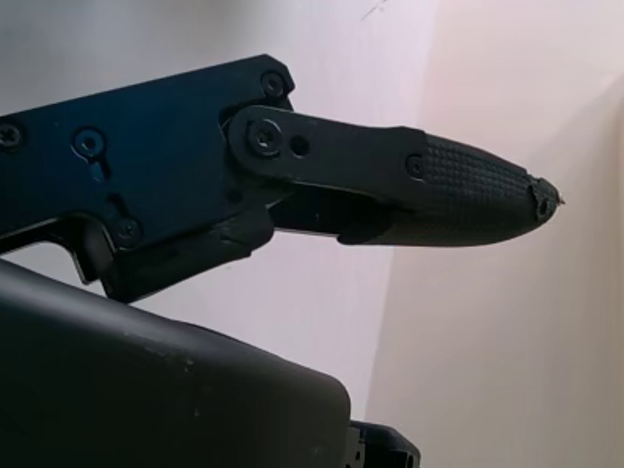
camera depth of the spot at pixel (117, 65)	9.0 inches
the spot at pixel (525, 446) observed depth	16.3 inches
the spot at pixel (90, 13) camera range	8.5 inches
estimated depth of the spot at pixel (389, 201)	3.9 inches
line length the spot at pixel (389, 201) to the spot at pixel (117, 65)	6.5 inches
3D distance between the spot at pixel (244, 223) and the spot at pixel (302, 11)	11.5 inches
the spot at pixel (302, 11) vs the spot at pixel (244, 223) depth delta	10.4 inches
